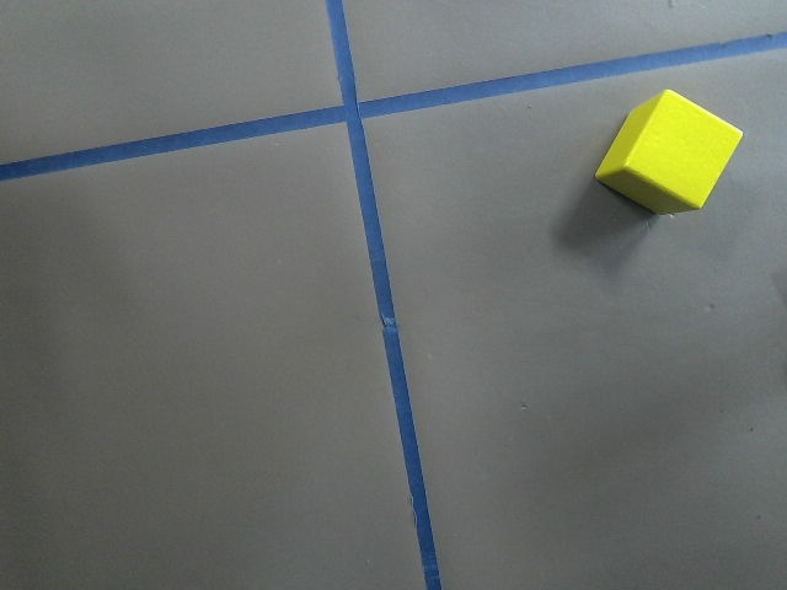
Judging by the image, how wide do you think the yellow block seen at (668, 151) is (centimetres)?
Probably around 6 centimetres.

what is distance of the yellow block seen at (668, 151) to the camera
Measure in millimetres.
312 millimetres from the camera.

